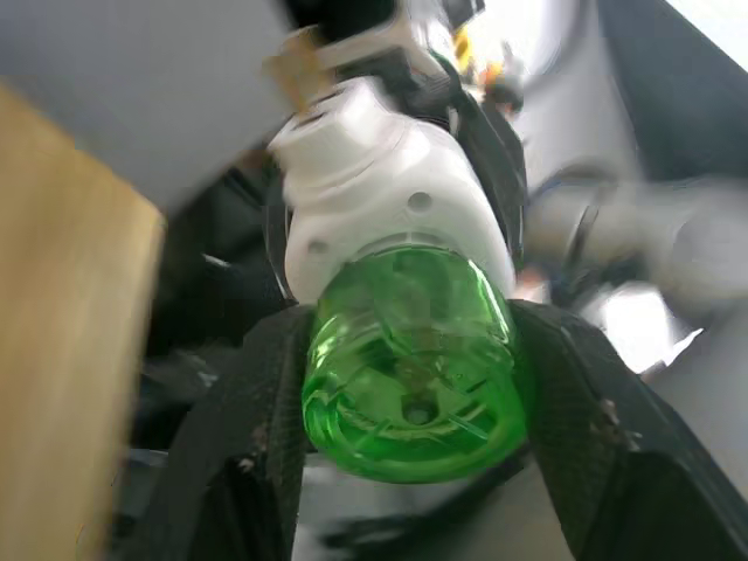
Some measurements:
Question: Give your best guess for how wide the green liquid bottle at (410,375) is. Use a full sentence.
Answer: For the green liquid bottle at (410,375), the width is 3.6cm.

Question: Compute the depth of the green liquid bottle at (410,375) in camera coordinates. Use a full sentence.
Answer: The camera is separated from the green liquid bottle at (410,375) by 7.8cm.

